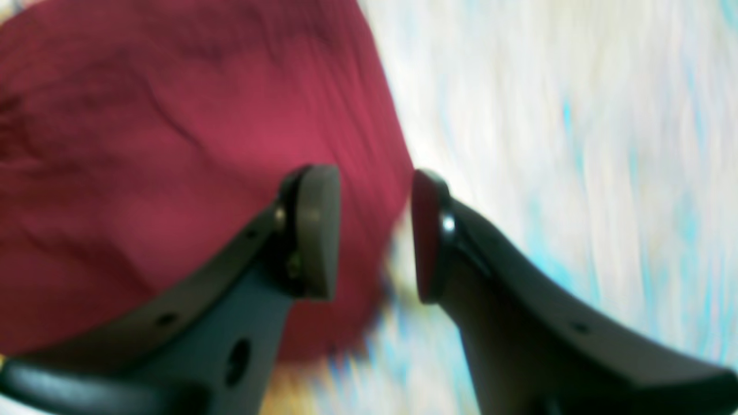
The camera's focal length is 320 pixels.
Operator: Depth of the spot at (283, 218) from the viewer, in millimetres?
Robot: 85 millimetres
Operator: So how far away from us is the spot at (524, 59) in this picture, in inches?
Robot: 8.5 inches
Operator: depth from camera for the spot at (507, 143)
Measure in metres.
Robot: 0.214 metres
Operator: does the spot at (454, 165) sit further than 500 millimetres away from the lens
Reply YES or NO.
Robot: NO
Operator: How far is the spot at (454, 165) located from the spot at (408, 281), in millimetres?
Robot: 86 millimetres
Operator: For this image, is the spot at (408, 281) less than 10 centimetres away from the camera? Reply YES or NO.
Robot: NO
